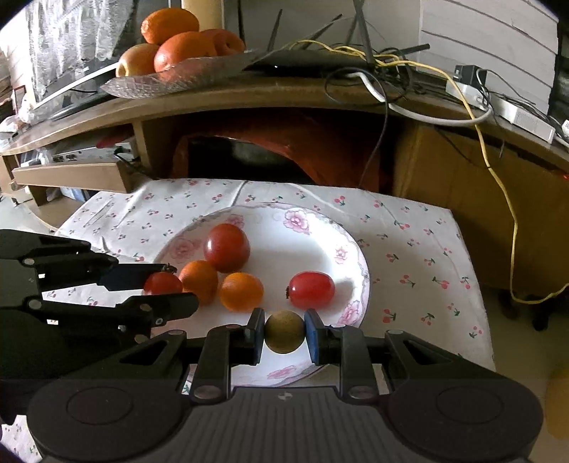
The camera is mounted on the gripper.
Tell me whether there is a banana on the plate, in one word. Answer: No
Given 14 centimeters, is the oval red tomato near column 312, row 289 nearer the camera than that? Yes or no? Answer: no
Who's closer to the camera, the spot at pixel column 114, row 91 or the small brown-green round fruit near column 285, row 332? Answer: small brown-green round fruit near column 285, row 332
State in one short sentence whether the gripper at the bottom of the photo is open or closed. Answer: The gripper is closed around a small round fruit.
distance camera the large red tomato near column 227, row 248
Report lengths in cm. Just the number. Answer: 21.4
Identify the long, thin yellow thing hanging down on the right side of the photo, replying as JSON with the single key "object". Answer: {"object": "cable"}
